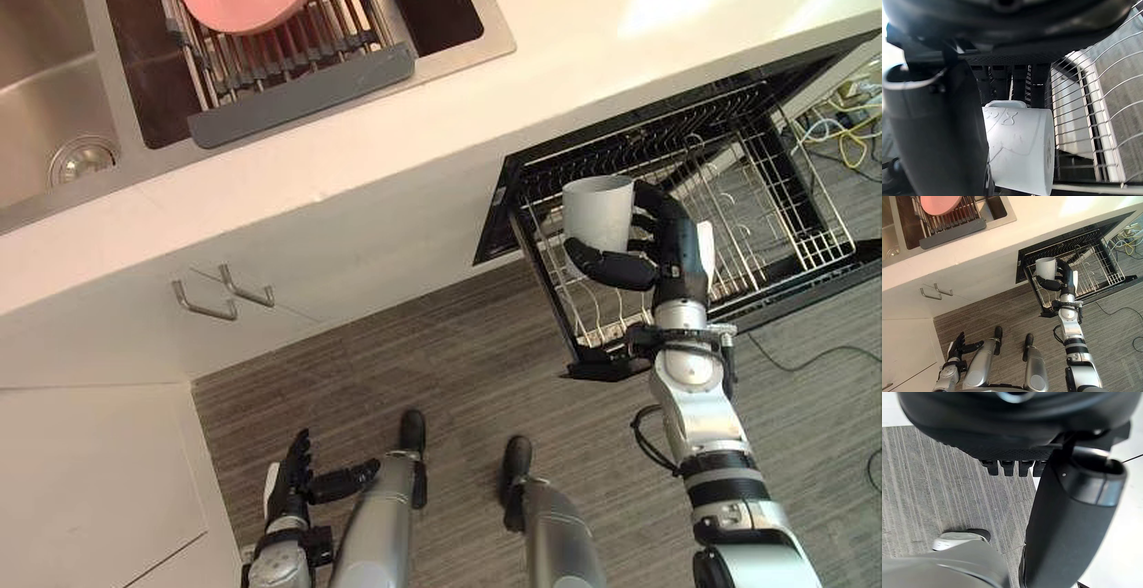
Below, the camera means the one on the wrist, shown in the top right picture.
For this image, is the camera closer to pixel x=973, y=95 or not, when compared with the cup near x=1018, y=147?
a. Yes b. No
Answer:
a. Yes
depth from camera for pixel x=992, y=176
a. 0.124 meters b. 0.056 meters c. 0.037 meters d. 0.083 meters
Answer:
d. 0.083 meters
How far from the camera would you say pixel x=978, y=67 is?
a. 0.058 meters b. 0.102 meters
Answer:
b. 0.102 meters
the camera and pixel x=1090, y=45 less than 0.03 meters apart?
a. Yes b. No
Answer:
b. No
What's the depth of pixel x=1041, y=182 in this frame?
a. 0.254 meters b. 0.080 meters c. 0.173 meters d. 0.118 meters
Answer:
b. 0.080 meters
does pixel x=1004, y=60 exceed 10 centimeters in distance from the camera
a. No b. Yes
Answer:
a. No
